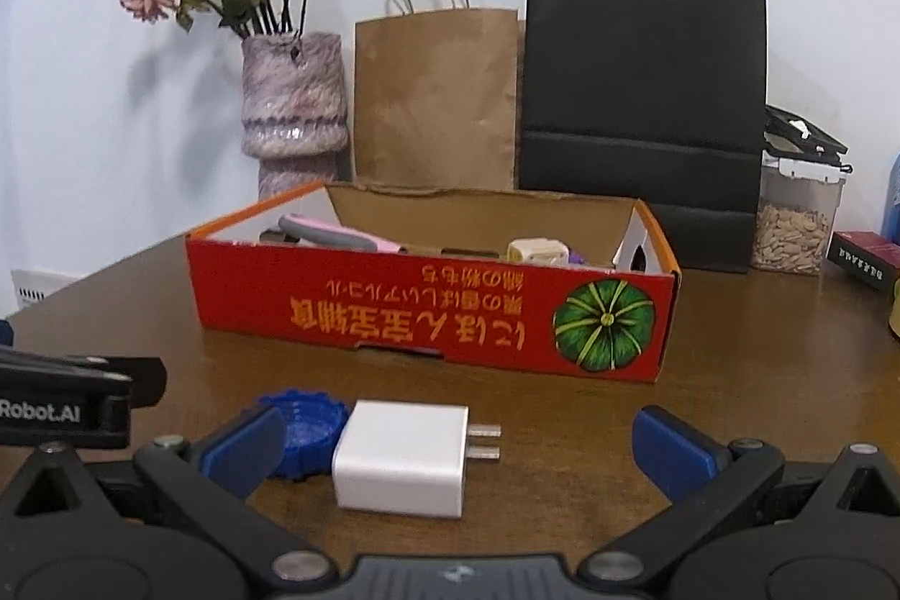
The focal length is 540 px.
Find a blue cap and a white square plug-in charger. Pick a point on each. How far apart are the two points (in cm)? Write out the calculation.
Blue cap: at (316, 417), depth ≈ 23.9 cm
White square plug-in charger: at (401, 456), depth ≈ 19.9 cm
Gap in the image plane ≈ 4.4 cm
Depth gap = 23.9 - 19.9 = 4.0 cm
Straight-line distance = sqrt(gap in the image plane^2 + depth gap^2) = sqrt(4.4^2 + 4.0^2) = 5.9 cm
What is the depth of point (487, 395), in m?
0.297
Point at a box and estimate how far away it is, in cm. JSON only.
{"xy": [593, 320], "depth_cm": 29.7}
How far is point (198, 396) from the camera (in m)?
0.281
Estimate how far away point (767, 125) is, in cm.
47.3
